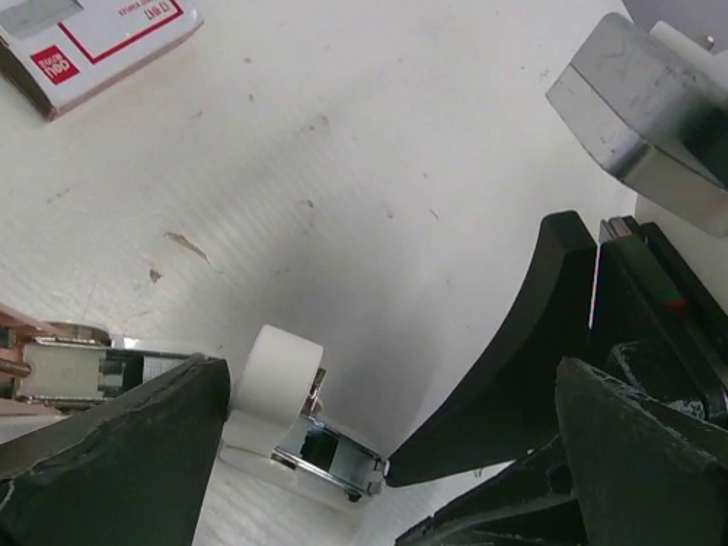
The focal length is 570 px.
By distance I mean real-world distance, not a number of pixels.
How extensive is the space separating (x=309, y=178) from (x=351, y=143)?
3.3 cm

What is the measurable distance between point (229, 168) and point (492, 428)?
0.449 feet

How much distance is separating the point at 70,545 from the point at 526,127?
1.112ft

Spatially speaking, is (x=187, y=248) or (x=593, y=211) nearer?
(x=187, y=248)

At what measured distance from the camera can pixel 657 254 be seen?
0.156 meters

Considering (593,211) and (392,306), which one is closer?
(392,306)

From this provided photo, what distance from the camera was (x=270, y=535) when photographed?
189mm

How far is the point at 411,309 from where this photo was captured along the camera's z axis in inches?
10.10

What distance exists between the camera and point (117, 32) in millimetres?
192

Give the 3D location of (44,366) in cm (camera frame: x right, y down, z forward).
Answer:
(-8.0, 2.4, 14.5)

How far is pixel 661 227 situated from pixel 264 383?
0.388 ft

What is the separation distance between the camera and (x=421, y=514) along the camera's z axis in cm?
22.9

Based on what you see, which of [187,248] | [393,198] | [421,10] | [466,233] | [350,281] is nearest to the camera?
[187,248]

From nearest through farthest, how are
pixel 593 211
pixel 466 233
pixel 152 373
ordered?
pixel 152 373, pixel 466 233, pixel 593 211

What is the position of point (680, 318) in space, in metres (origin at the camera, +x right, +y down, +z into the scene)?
(0.078, 0.011, 0.136)

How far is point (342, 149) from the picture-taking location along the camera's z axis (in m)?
0.257

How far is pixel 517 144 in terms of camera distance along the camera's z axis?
0.347 meters

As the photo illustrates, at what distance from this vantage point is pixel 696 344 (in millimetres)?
129

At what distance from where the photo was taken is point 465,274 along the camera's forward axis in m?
0.285

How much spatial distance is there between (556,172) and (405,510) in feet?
0.788

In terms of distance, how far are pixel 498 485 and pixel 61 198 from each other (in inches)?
6.26

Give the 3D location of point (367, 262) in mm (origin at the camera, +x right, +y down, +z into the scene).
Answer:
(2, -4, 248)

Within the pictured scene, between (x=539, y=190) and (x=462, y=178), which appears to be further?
(x=539, y=190)
